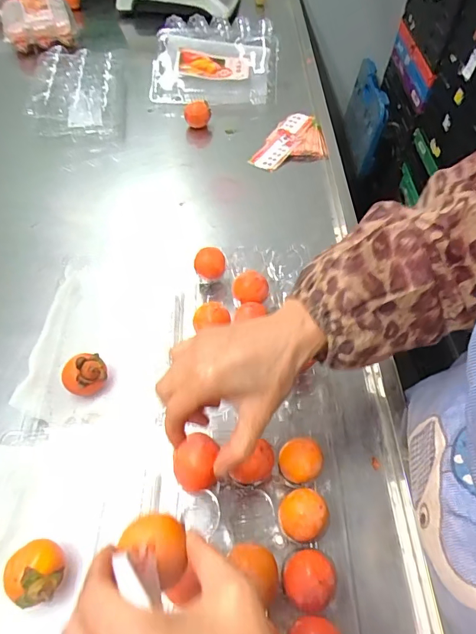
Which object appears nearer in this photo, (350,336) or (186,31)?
(350,336)

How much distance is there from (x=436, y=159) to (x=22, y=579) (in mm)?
1313

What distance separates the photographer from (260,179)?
678 mm

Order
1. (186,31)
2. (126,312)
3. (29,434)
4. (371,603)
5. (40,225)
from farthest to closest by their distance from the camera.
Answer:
(186,31) → (40,225) → (126,312) → (29,434) → (371,603)

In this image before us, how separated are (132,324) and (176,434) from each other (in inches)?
7.94

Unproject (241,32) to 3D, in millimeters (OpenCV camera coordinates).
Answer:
(6, -523, 788)

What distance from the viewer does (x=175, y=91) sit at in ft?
2.555

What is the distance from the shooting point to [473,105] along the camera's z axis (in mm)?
1023

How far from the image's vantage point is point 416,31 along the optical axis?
1247 millimetres

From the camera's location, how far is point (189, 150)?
71.2 cm

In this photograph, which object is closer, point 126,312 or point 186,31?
point 126,312

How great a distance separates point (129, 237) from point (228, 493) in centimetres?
36.8

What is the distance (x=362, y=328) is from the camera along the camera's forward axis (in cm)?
29.9

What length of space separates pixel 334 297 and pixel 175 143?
541 millimetres

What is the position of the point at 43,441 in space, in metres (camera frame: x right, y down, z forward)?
(-0.186, 0.119, 0.412)

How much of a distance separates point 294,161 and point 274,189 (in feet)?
0.239

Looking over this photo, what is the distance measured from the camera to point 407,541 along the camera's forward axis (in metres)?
0.380

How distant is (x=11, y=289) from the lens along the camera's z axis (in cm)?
53.9

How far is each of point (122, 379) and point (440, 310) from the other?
30.9 cm

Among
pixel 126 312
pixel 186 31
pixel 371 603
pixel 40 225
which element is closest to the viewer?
pixel 371 603

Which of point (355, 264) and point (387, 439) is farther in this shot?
point (387, 439)

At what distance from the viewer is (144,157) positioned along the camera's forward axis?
28.15 inches

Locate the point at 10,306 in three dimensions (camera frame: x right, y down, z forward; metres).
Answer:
(-0.279, -0.013, 0.526)
